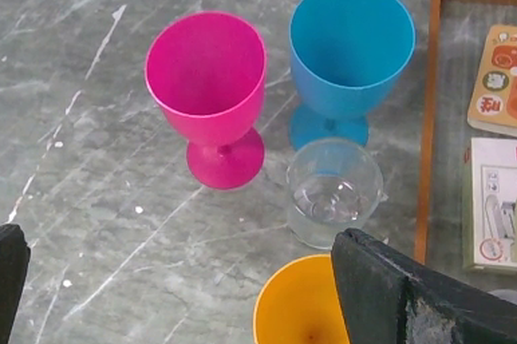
Q: To bring the pink cup @ 205,72 to the blue cup @ 351,28, should the robot move it toward the left or the right side of the image?
[A] right [B] left
A: A
Q: In terms of width, is the pink cup @ 205,72 larger than 0.05 metres?
[A] No [B] Yes
A: B
